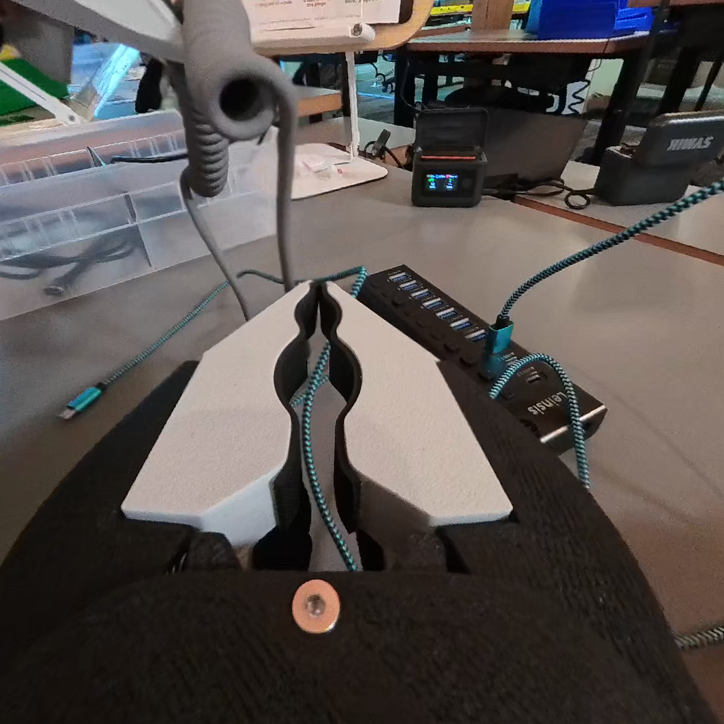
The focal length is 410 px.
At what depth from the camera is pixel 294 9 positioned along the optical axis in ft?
1.44

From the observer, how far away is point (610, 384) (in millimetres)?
258

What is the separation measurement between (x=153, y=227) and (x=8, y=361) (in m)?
0.15

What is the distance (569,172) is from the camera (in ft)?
1.75

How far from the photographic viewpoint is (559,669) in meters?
0.05

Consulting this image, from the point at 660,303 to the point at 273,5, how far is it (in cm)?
51.3

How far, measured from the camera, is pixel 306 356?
11.7cm

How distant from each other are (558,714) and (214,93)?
12.0 centimetres

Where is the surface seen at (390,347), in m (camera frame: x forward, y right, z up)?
(0.102, 0.006, 0.004)

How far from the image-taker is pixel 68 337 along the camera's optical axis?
0.29 meters

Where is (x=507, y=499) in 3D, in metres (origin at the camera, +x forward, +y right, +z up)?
(0.072, 0.023, -0.021)

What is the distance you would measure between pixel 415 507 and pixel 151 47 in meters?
0.13

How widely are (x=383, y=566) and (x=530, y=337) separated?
0.595 feet

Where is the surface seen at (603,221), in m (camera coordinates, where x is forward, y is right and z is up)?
(0.425, 0.236, 0.144)

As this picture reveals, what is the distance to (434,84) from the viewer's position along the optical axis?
87.38 inches

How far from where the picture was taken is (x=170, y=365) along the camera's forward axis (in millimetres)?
268

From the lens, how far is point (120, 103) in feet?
2.68
